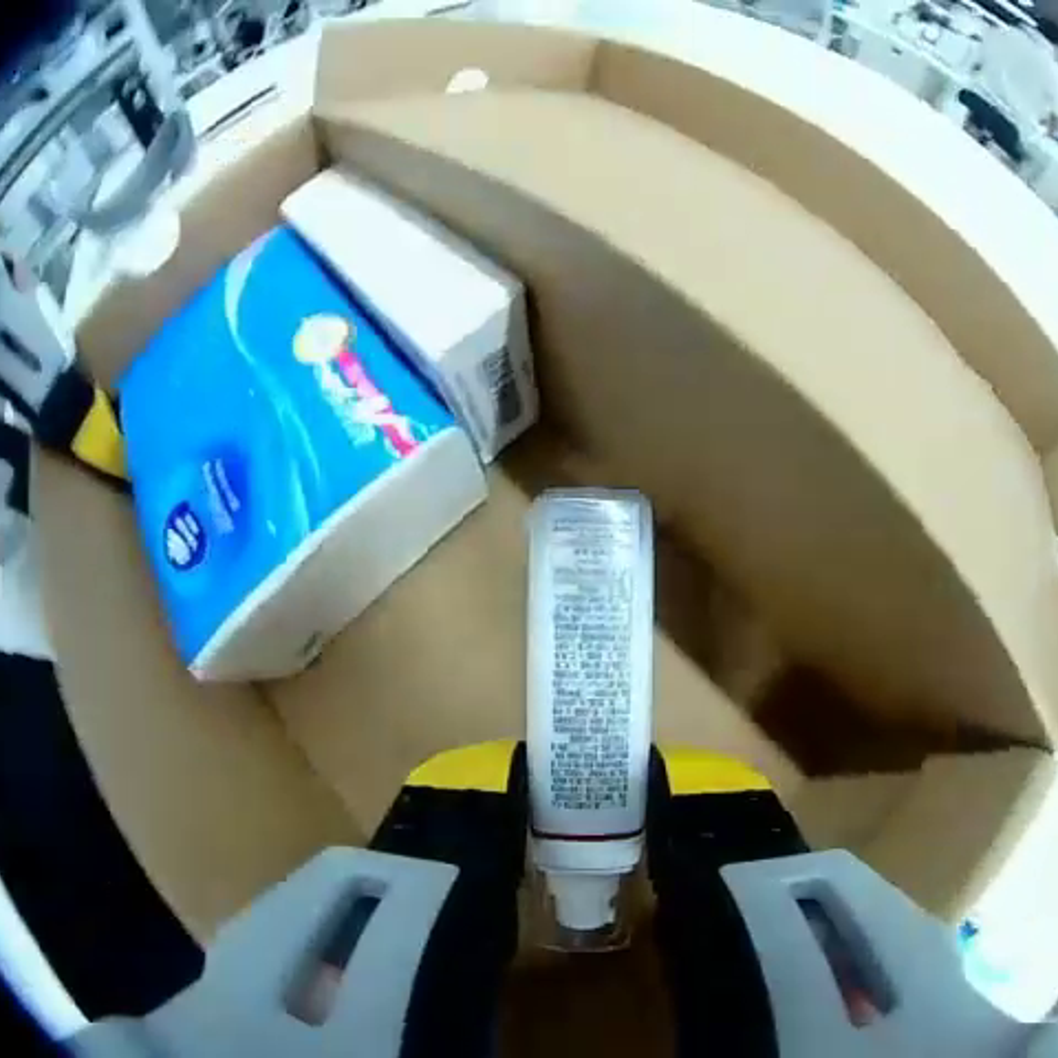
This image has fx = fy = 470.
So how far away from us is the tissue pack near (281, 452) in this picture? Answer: about 9.4 centimetres
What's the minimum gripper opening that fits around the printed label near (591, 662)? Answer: about 1.7 centimetres
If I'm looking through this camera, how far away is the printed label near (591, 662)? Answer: about 10.0 centimetres
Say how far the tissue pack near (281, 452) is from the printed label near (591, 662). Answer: about 8.8 centimetres
